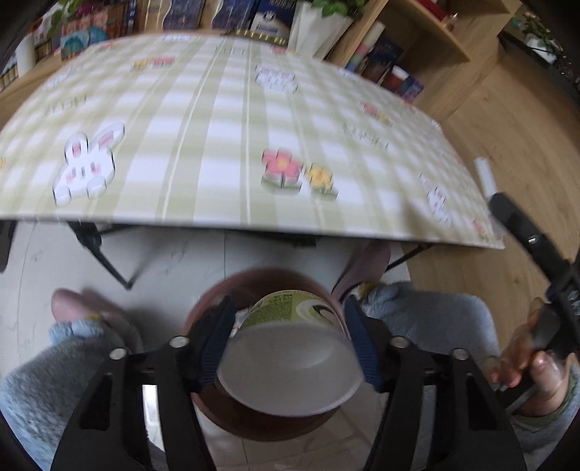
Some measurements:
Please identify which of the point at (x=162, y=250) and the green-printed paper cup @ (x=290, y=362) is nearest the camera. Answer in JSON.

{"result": "green-printed paper cup @ (x=290, y=362)"}

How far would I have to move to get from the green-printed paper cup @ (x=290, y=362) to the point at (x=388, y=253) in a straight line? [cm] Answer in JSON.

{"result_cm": 65.6}

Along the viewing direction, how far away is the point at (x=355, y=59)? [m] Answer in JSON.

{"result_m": 0.523}

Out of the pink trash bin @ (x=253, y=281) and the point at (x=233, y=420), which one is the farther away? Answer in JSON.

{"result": "pink trash bin @ (x=253, y=281)"}

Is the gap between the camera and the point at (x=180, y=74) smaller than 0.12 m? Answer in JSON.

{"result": false}

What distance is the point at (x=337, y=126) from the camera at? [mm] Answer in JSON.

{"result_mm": 290}

